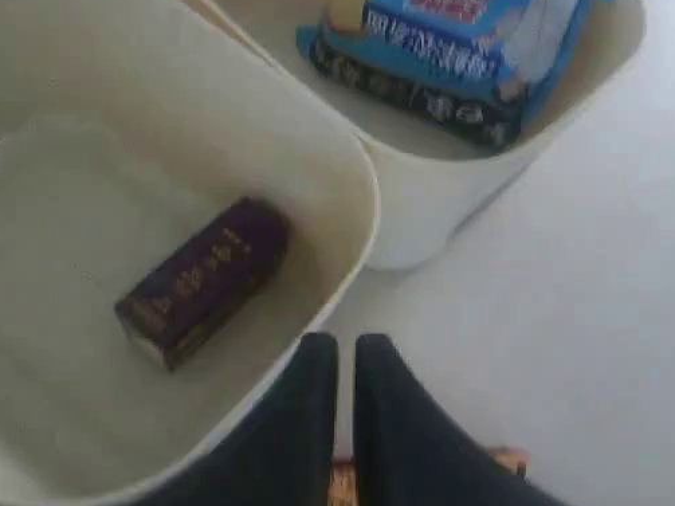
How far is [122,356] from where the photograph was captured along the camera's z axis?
355 mm

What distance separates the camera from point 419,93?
39.4cm

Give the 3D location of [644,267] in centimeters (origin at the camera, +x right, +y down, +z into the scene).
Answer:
(19.5, 0.9, 41.6)

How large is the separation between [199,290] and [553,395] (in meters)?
0.204

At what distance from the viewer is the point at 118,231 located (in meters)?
0.387

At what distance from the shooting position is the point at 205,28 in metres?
0.275

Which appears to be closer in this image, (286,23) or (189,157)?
(189,157)

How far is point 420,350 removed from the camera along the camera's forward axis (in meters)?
0.373

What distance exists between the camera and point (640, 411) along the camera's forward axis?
37.4 cm

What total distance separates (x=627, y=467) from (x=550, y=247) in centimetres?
13.2

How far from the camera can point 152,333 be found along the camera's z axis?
12.48 inches

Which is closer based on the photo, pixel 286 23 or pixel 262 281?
pixel 262 281

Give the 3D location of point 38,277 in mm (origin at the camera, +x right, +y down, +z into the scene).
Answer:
(-163, 13, 370)

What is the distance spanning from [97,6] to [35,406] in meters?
0.199

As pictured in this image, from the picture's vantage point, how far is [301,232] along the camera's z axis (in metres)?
0.348

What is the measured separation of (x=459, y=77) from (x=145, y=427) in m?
0.252

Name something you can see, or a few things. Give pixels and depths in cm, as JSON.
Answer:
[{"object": "dark purple carton", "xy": [204, 282], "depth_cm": 32.7}]
